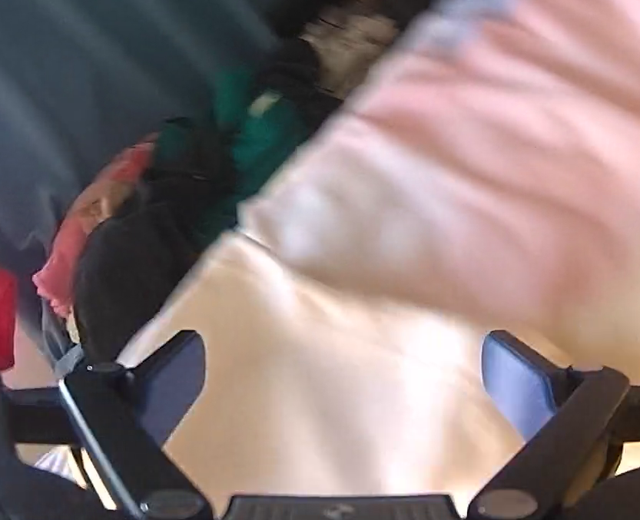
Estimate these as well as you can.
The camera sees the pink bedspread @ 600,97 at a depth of 24.0 centimetres.
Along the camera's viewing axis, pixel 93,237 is 88.7 centimetres out.
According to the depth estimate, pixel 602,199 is 21.6 centimetres from the camera.
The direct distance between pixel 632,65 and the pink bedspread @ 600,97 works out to 2.7 centimetres.
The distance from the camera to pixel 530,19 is 33.0 centimetres.
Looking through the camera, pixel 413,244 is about 28.4 centimetres away.
